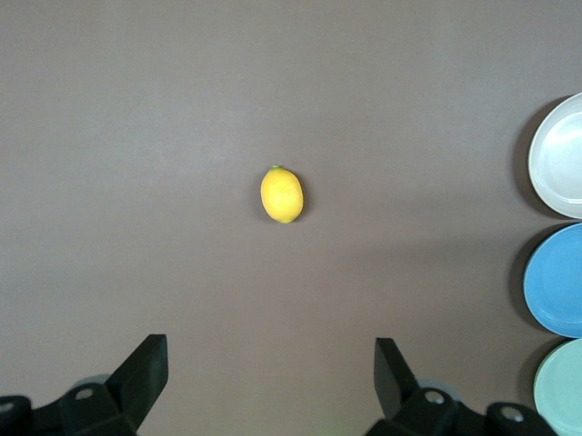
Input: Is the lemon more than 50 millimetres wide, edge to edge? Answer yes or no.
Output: yes
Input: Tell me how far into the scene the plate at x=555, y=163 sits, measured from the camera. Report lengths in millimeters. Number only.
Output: 554
